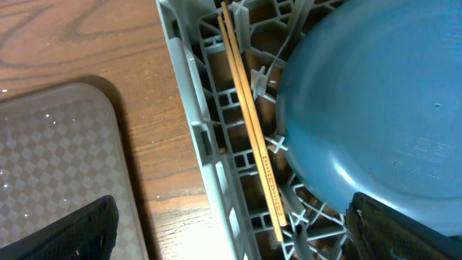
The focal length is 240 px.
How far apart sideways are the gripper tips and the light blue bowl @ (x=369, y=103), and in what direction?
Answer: Right 94 mm.
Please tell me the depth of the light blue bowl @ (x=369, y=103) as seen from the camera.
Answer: Approx. 156 mm.
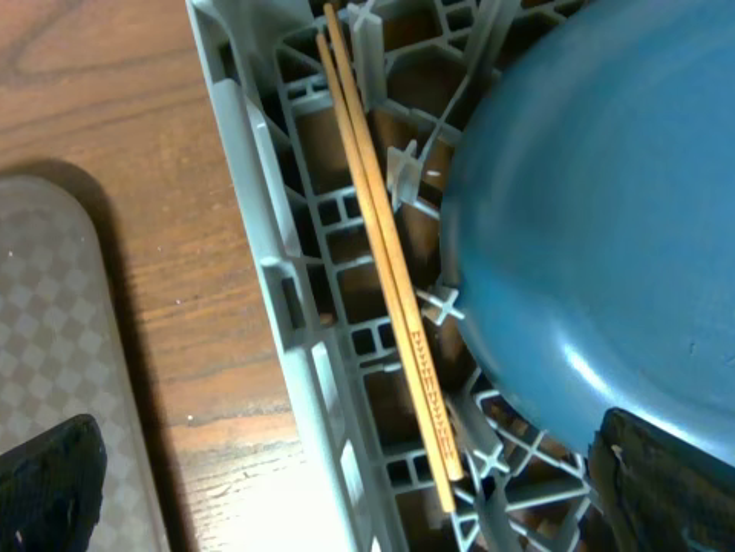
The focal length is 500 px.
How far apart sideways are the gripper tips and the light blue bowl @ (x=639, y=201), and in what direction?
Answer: Right 94 mm.
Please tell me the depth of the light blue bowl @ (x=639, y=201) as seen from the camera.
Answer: Approx. 156 mm.
